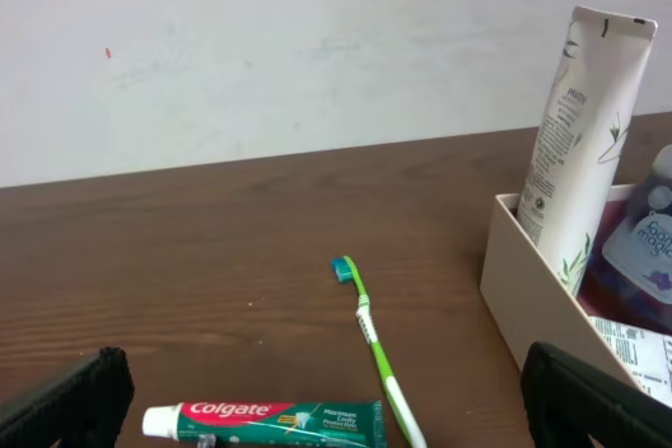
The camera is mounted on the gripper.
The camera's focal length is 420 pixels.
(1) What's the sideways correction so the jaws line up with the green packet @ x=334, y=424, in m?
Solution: Right by 0.011 metres.
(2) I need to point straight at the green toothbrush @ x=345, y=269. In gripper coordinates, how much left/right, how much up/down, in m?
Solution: Right by 0.026 metres, down by 0.133 metres.
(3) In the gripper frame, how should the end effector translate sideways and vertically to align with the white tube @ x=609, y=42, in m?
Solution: Right by 0.148 metres, up by 0.062 metres.
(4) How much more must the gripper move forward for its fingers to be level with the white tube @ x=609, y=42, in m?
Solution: Roughly 0.154 metres.
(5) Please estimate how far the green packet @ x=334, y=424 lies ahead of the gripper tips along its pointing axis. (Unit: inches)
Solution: Roughly 3.7 inches.
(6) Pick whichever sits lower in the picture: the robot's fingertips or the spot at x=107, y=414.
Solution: The spot at x=107, y=414.
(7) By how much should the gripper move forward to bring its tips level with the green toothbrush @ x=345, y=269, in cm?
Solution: Roughly 24.7 centimetres.
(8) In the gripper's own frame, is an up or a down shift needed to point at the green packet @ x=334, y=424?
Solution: Down.
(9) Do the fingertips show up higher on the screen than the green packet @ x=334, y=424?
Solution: Yes.
